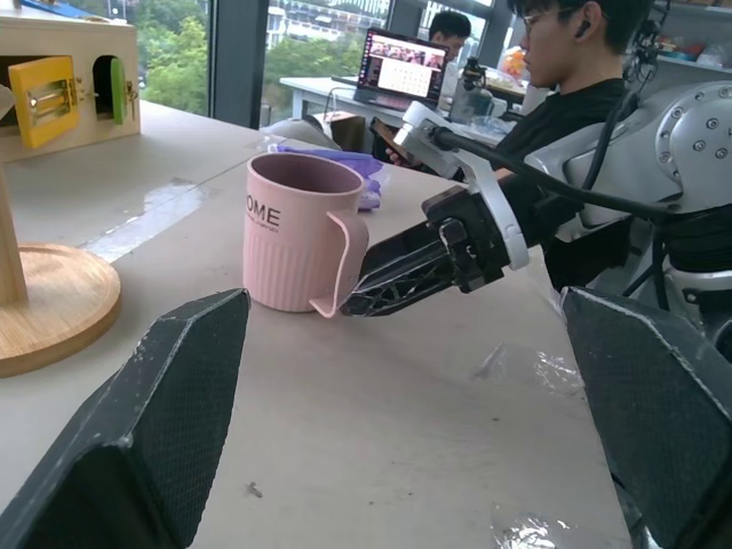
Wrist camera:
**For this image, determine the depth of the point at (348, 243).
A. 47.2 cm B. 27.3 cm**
B.

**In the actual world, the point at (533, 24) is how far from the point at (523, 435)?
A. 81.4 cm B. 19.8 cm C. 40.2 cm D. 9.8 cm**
A.

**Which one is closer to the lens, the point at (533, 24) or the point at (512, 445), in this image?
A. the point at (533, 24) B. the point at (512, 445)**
B.

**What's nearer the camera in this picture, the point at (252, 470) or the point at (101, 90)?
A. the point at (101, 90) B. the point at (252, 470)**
B.

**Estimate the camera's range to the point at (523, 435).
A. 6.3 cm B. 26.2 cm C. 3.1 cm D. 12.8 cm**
B.

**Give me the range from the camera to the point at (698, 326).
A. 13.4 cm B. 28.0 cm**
B.

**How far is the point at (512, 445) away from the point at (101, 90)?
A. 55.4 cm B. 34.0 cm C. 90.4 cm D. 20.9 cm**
A.

